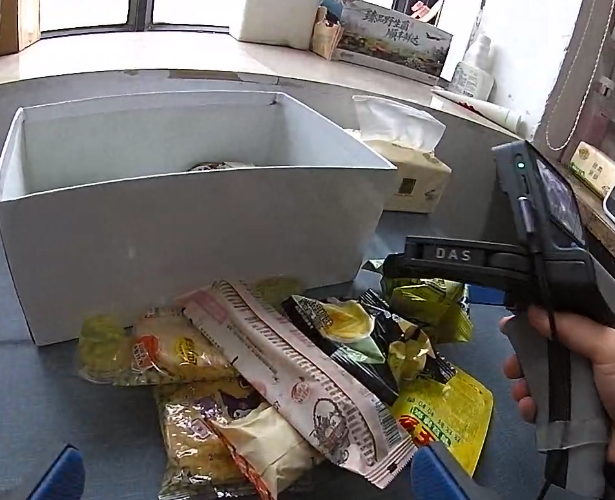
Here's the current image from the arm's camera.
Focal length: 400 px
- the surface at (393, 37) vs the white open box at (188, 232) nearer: the white open box at (188, 232)
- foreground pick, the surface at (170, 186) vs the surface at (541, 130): the surface at (170, 186)
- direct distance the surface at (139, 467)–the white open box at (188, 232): 14.9 centimetres
